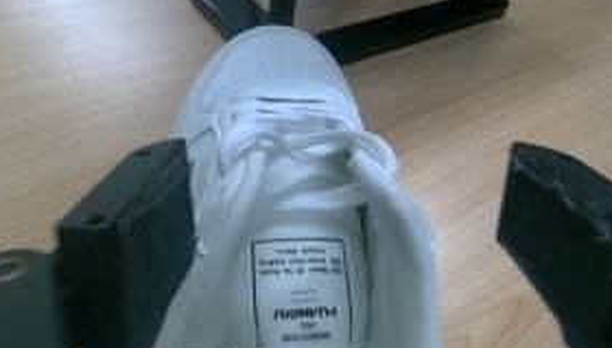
Q1. Work out how far the upright white shoe located at (291,250) is from the camera's viewpoint. [metres]
A1. 0.169 metres.

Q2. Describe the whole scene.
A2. A white lace-up shoe rests on a light wood-grain surface, with its toe pointing away from the camera and a printed label visible on its insole. The dark gripper jaws are on either side of the view. Behind the toe are some black bars that look like the base or legs of something.

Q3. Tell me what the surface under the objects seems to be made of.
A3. It seems to be made of wood, or something with a wood-grain finish.

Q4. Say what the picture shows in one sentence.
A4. The picture shows a white lace-up shoe seen from above between two dark gripper jaws, on a light wood-grain surface with black bars behind it.

Q5. Using depth, how far is the spot at (278,95) from the spot at (560,311) in metres?
A5. 0.146 metres.

Q6. Roughly how far is the upright white shoe located at (291,250) from the spot at (350,180) in the actual scene in metres?
A6. 0.034 metres.

